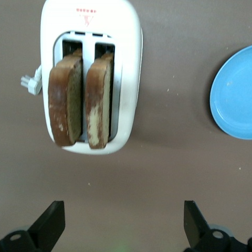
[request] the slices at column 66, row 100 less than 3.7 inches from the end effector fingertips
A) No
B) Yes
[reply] A)
